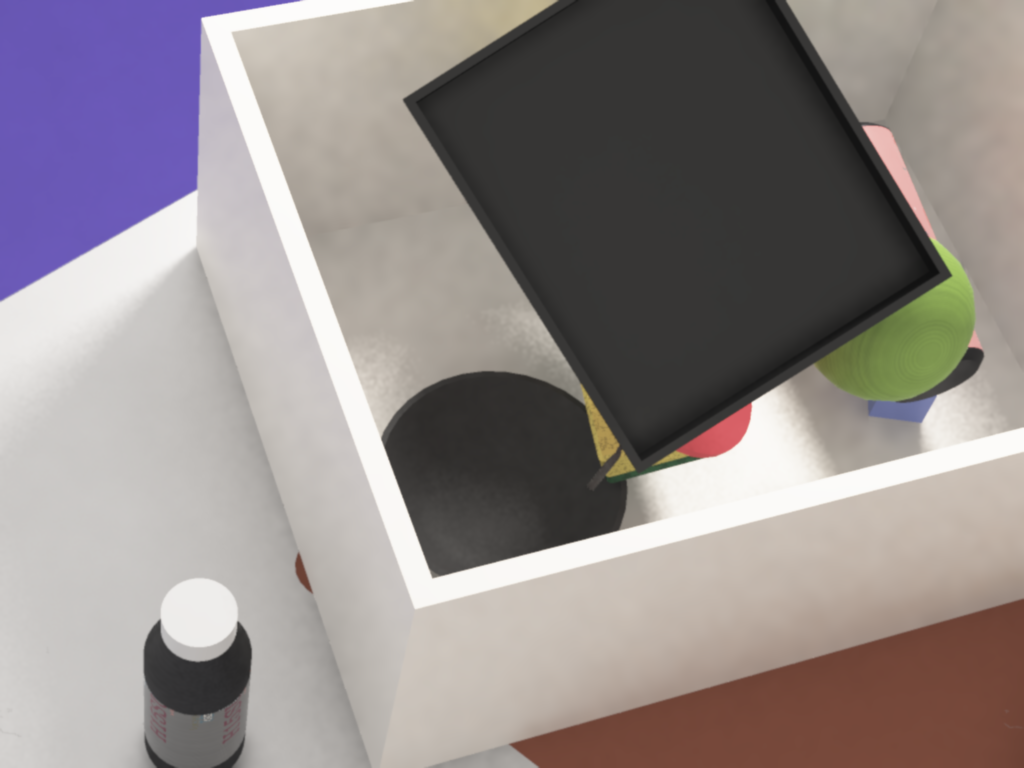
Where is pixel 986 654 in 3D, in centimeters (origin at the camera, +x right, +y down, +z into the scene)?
(22.6, 12.9, 102.1)

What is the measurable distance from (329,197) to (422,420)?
0.433ft

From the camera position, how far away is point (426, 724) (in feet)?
2.98

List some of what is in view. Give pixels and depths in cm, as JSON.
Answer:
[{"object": "tray", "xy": [677, 202], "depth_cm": 90.8}, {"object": "bowl", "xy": [498, 470], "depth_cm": 103.0}]

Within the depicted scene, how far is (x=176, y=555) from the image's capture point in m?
0.99

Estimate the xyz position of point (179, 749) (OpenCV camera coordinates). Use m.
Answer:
(-0.140, 0.154, 0.903)

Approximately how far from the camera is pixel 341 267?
1.09m

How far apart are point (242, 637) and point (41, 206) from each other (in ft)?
3.98

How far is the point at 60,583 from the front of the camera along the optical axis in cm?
97.5

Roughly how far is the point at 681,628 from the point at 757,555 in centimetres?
6.0

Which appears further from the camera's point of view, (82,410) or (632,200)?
(82,410)

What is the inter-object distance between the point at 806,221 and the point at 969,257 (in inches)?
10.01

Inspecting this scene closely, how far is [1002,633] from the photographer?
3.374 ft

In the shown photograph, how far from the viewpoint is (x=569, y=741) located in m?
0.97

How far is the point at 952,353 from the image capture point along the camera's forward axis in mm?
962

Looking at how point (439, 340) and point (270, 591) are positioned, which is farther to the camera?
point (439, 340)

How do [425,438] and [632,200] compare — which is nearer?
[632,200]

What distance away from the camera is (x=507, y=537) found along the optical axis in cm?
101.1
